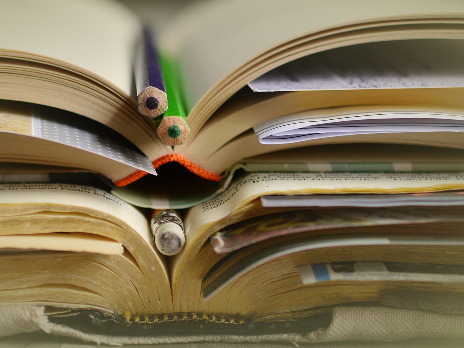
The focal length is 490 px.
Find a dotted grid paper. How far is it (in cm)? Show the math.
Location: (89, 140)
Endpoints: (32, 119), (154, 168)
Span in the image = sqrt((154 - 32)**2 + (168 - 119)**2) = 131 px
Physical span ~ 3.0 cm
Depth = focal length * physical span / span in the image = 490 * 3.0 / 131 = 11.2 cm
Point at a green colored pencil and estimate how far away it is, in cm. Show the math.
Location: (176, 107)
Endpoints: (170, 58), (174, 144)
Span in the image = sqrt((174 - 170)**2 + (144 - 58)**2) = 86 px
Physical span ~ 1.9 cm
Depth = focal length * physical span / span in the image = 490 * 1.9 / 86 = 10.8 cm
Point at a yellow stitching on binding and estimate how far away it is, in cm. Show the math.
Location: (178, 318)
Endpoints: (123, 318), (246, 321)
Span in the image = sqrt((246 - 123)**2 + (321 - 318)**2) = 123 px
Physical span ~ 3.0 cm
Depth = focal length * physical span / span in the image = 490 * 3.0 / 123 = 12.0 cm
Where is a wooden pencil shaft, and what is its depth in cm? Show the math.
Location: (149, 78)
Endpoints: (143, 29), (154, 117)
Span in the image = sqrt((154 - 143)**2 + (117 - 29)**2) = 89 px
Physical span ~ 2.0 cm
Depth = focal length * physical span / span in the image = 490 * 2.0 / 89 = 11.0 cm
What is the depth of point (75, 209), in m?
0.111
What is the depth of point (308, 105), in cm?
11.8
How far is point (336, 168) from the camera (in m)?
0.121
